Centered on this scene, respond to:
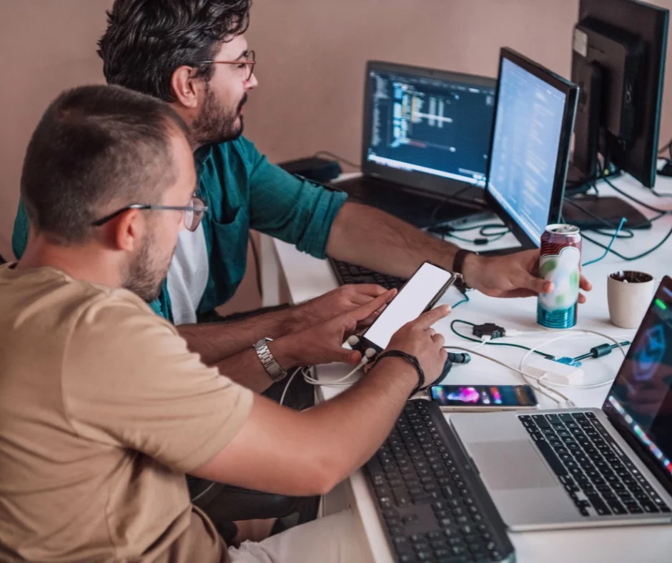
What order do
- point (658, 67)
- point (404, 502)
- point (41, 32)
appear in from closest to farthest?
point (404, 502) → point (658, 67) → point (41, 32)

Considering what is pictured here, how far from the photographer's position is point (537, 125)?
1.62 metres

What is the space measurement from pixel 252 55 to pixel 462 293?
74 centimetres

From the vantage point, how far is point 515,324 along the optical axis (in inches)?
60.6

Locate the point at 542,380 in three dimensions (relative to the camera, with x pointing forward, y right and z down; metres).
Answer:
(1.32, 0.34, 0.16)

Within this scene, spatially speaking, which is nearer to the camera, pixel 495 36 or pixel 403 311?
pixel 403 311

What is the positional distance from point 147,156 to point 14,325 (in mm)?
263

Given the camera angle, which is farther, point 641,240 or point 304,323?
point 641,240

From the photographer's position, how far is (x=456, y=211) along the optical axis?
209 cm

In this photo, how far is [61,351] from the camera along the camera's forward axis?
2.92 feet

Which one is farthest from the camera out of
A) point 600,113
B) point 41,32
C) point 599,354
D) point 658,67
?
point 41,32

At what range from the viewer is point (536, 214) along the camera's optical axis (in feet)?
5.34

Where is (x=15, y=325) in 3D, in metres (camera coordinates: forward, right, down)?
(0.92, -0.37, 0.05)

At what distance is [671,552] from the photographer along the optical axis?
952mm

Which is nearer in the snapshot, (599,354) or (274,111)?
(599,354)

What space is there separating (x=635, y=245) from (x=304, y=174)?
0.93 m

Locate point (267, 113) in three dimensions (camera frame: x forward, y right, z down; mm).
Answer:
(2637, -224, -551)

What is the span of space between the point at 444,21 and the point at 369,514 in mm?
1948

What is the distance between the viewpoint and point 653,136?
176 cm

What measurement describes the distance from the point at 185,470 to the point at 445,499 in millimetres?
336

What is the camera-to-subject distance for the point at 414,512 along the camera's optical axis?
1.02 meters

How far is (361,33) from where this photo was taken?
2.57m

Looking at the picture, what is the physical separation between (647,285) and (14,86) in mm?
1889
